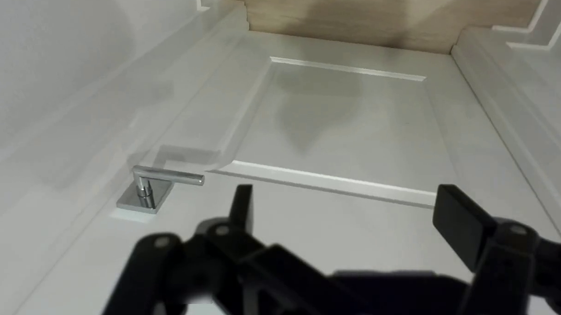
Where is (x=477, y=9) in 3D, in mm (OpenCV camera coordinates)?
(610, -460, 1052)

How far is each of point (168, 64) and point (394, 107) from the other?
571mm

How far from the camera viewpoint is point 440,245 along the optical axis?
1.755 feet

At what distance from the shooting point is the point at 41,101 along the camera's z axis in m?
0.572

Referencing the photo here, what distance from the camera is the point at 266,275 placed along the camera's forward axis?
86mm

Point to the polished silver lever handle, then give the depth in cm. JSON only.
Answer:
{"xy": [170, 176], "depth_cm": 52.0}

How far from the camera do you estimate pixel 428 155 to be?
0.703 metres

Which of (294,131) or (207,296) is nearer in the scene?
(207,296)

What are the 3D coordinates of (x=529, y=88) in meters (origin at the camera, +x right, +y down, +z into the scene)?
(0.544, -0.151, 0.742)

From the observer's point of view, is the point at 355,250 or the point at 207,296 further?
the point at 355,250

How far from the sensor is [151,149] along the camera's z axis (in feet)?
2.187

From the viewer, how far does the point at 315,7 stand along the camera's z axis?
1.155 meters

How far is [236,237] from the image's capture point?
0.111 m

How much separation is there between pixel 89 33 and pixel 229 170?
0.379 m

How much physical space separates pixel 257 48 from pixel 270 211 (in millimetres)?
698

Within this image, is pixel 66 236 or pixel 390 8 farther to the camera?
pixel 390 8

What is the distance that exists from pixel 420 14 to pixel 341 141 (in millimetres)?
644

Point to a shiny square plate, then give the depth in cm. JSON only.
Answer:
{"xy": [130, 198], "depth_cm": 55.4}

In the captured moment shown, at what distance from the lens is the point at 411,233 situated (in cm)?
54.9
